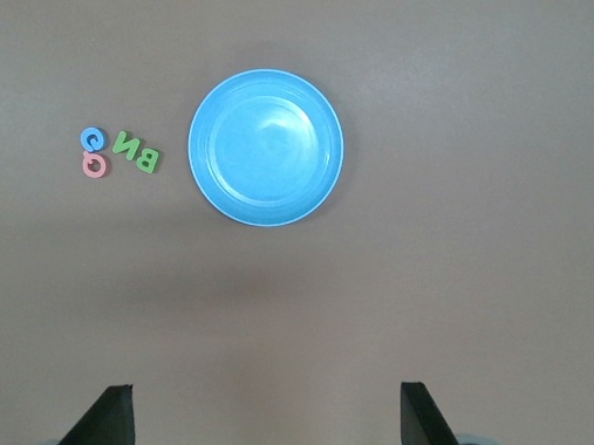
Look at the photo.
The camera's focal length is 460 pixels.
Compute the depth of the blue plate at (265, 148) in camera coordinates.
Approximately 597mm
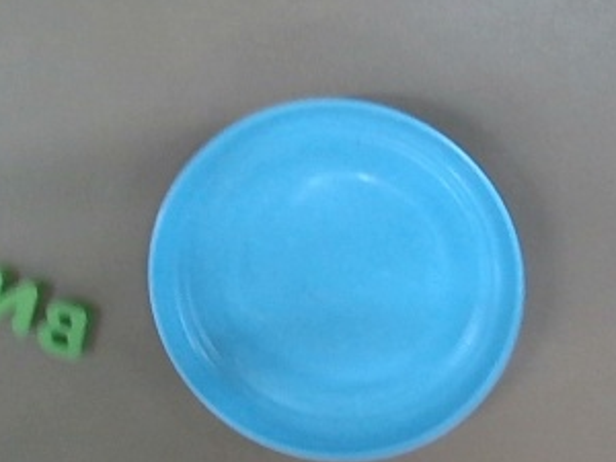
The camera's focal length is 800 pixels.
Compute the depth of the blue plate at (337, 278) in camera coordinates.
Approximately 443mm
